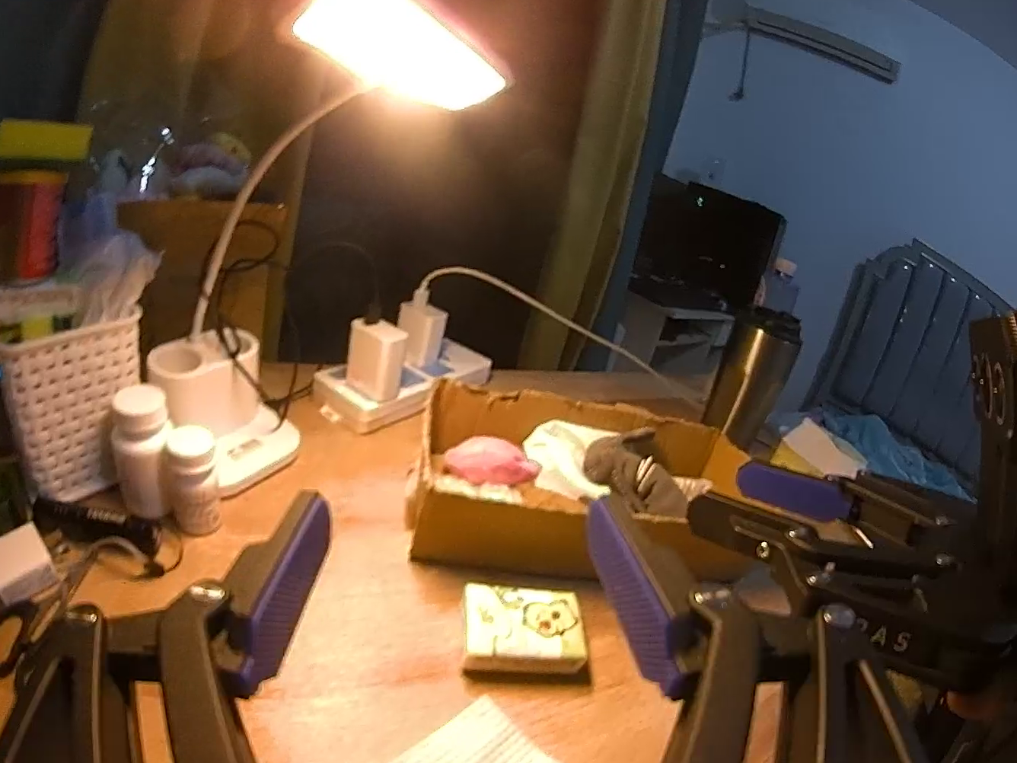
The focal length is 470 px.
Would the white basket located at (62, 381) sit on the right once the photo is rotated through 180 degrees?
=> yes
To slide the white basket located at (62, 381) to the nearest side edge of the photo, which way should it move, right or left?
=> left
